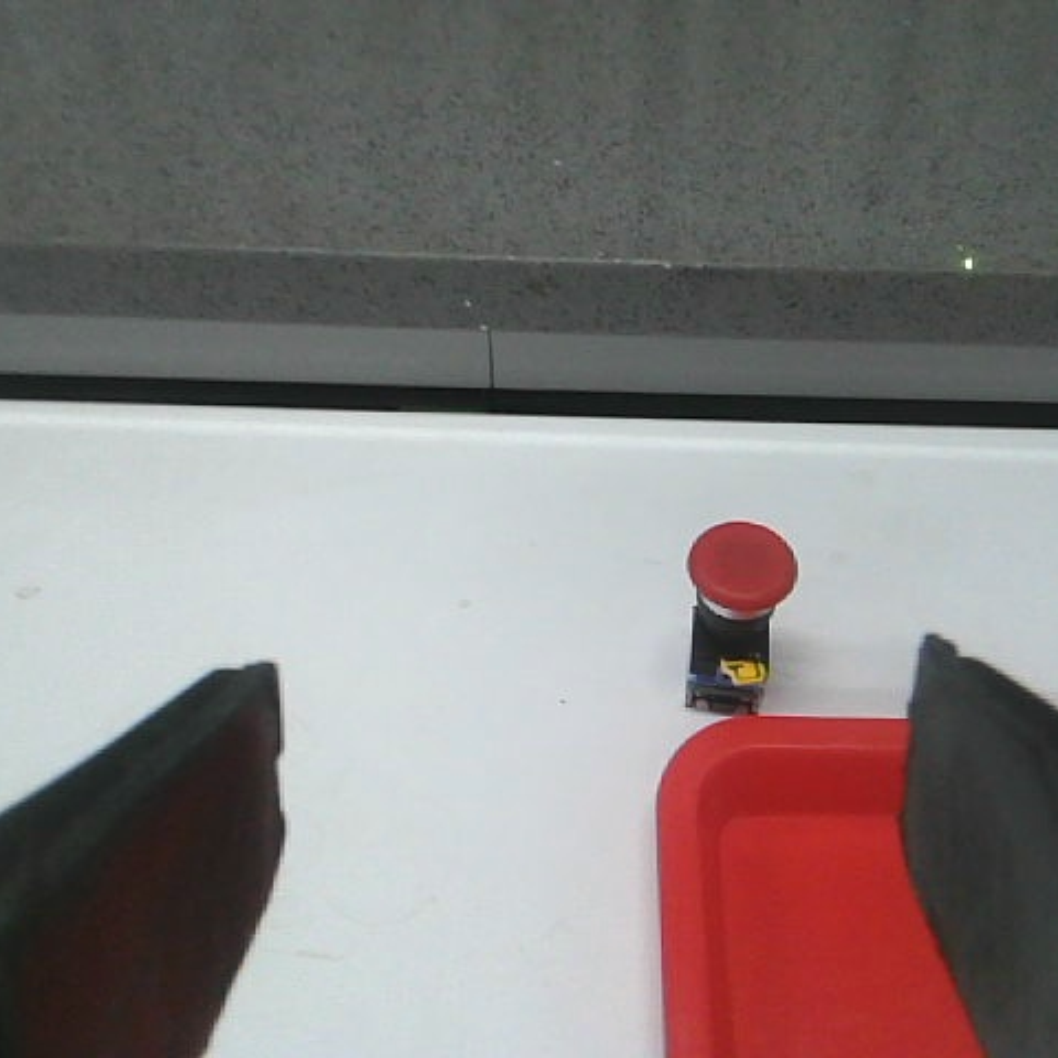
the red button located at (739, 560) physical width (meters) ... 0.038
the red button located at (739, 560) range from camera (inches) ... 14.9
